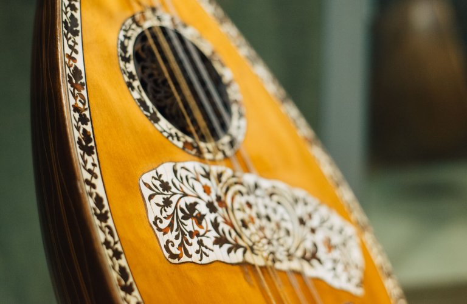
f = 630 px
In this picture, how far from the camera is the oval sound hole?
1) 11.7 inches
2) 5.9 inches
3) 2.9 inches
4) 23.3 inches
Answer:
1
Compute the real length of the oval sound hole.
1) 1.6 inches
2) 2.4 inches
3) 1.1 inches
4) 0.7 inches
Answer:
2
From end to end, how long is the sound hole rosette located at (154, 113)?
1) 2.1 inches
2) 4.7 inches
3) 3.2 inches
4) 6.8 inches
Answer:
3
